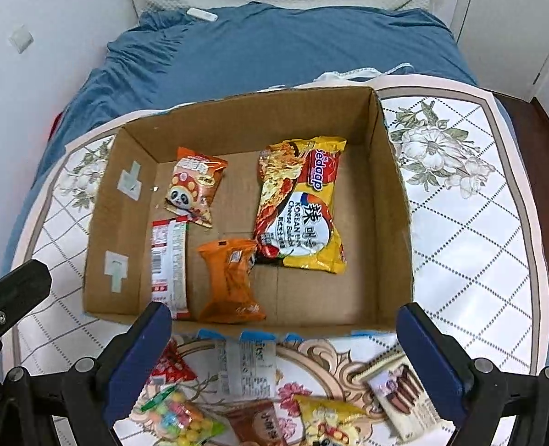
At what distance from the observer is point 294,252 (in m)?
0.37

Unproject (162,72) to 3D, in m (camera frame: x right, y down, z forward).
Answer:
(-0.497, -0.658, 1.041)

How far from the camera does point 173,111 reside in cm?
37.8

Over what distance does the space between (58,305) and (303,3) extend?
168.8cm

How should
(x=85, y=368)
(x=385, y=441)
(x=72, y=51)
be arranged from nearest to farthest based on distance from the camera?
(x=85, y=368), (x=385, y=441), (x=72, y=51)

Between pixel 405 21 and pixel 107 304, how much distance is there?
1630 mm

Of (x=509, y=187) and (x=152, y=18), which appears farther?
(x=152, y=18)

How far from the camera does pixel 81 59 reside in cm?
94.7

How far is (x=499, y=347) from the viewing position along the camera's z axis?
27.0 cm

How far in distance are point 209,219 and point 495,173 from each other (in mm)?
472

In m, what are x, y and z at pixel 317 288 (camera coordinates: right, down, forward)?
(0.058, 0.089, 0.375)

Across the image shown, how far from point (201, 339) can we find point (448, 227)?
1.297ft

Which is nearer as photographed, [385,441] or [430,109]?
[385,441]

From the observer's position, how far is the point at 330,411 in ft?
1.05

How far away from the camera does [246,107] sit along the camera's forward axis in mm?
371

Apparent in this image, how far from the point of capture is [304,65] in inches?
38.24

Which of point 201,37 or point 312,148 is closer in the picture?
point 312,148

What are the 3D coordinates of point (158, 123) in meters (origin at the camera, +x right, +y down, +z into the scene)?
(-0.182, -0.155, 0.397)

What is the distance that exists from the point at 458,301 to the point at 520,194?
0.23 meters

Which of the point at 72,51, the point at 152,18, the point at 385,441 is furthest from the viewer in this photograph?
the point at 152,18

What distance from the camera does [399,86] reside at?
1.378ft

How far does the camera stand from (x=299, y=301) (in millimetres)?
373

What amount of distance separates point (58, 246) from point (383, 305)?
0.58 m
